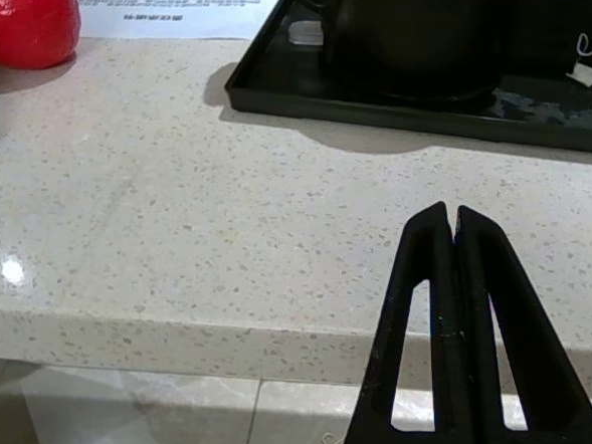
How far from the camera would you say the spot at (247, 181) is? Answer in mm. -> 383 mm.
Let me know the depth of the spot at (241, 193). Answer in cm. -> 37.5 cm.
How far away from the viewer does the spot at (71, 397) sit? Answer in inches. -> 49.8 in.
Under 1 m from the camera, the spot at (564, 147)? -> Yes.
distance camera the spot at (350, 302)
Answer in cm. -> 30.8 cm.
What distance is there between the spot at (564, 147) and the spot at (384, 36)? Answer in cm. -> 13.9 cm.
